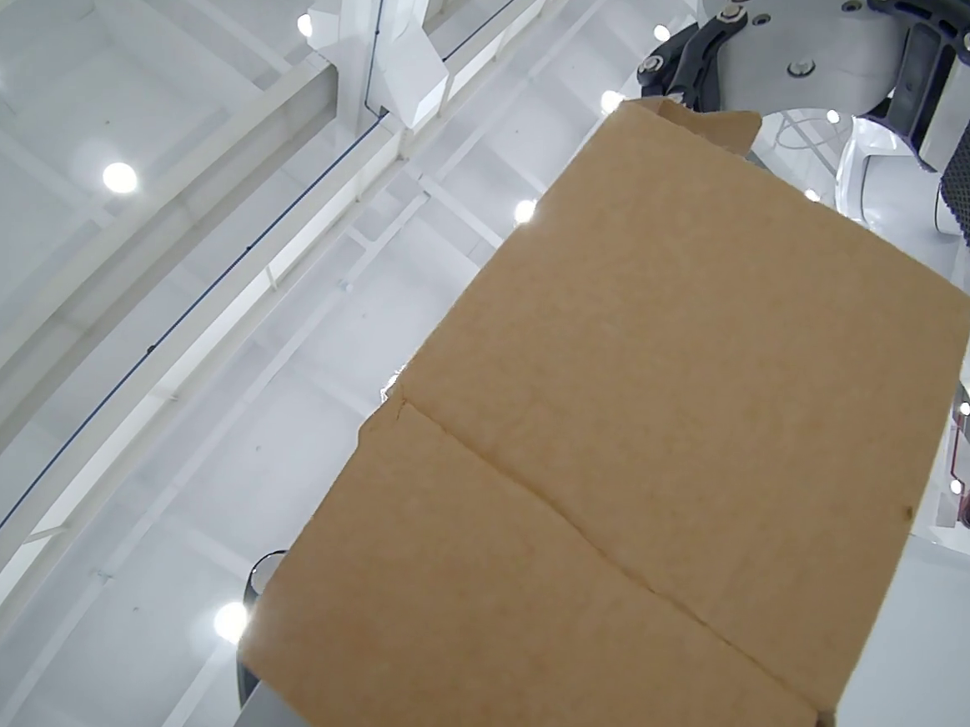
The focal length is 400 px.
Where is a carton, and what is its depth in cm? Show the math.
Position in the image: (597, 567)
Edge pixels: (427, 341), (850, 672)
Apparent size = √((850 - 427)² + (672 - 341)²) = 537 px
Real size ≈ 6.8 cm
Distance from the camera = focal length · real size / apparent size = 400 · 6.8 / 537 = 5.1 cm
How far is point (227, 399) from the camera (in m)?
3.052
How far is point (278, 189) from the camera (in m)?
3.126
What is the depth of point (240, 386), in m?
3.080
